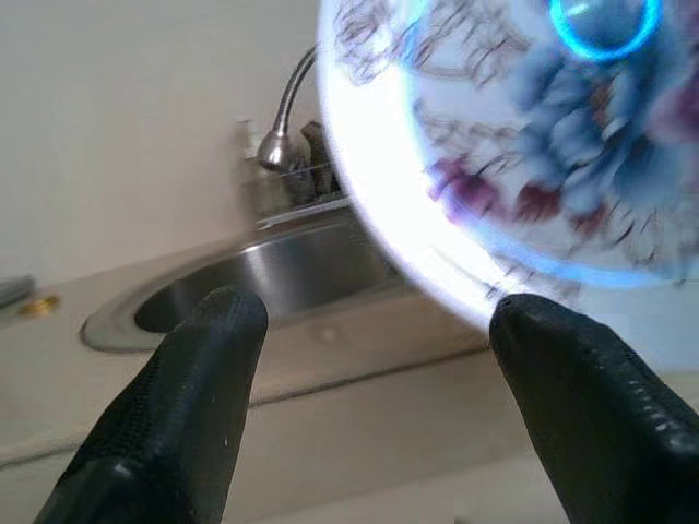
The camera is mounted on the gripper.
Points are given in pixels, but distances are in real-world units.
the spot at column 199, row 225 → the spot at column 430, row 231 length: 29 in.
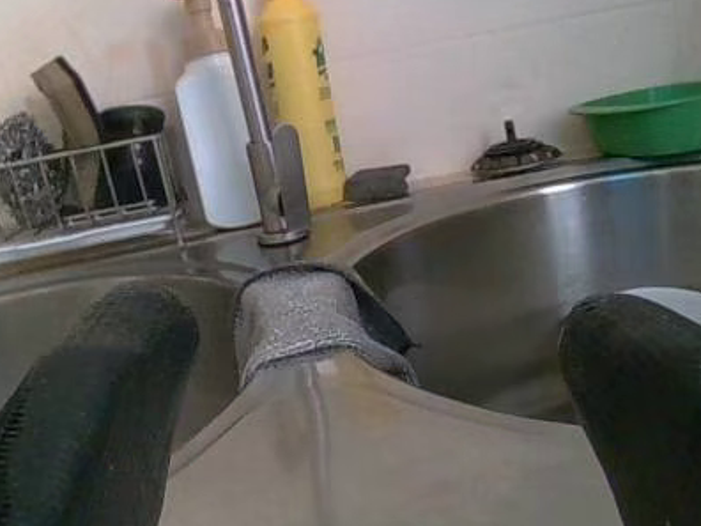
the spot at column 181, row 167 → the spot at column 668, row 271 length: 15 in.
